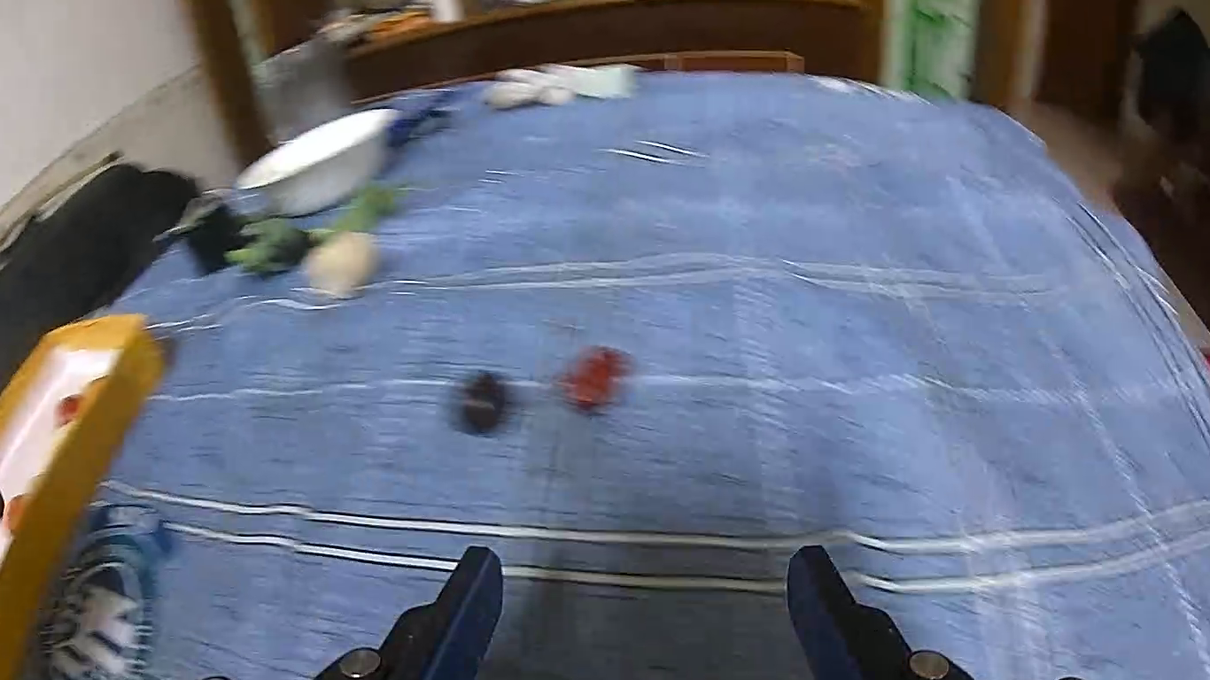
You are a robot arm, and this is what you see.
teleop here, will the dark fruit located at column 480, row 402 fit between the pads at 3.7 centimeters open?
Yes.
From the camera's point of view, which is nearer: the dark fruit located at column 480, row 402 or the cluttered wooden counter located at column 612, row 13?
dark fruit
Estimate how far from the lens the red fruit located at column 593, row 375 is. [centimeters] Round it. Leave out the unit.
19
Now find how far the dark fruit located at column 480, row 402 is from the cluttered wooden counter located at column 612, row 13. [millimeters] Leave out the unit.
732
